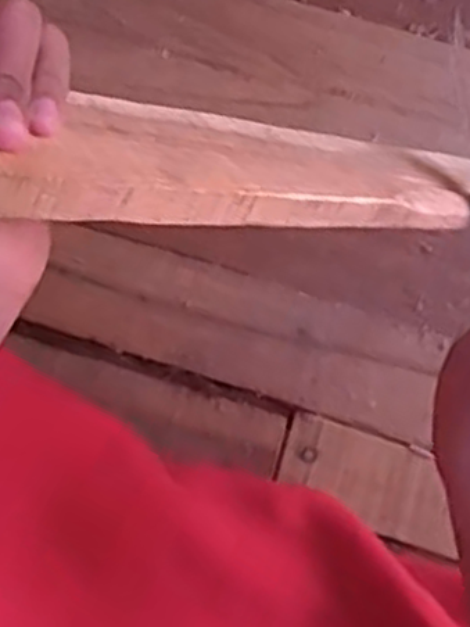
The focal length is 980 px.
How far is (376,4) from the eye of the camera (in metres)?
0.675

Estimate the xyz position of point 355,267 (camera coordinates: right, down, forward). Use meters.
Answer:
(0.075, -0.030, 0.618)

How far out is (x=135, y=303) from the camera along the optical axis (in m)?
0.613

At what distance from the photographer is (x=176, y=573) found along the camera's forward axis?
1.659 ft

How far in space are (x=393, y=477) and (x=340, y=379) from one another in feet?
0.210

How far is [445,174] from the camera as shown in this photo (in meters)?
0.426

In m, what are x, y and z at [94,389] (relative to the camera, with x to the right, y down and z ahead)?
(-0.084, 0.043, 0.599)

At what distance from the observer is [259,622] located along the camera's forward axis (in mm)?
503

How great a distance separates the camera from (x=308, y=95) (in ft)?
2.183

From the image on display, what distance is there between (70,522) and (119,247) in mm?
181

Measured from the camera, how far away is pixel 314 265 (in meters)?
0.616

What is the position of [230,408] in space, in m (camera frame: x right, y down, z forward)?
(-0.003, 0.055, 0.601)

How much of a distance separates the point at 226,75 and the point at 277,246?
0.136 meters

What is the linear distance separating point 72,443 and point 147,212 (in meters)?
0.254

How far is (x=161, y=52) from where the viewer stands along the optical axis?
2.177 ft

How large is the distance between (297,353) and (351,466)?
73mm

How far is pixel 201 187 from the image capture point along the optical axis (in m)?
0.310
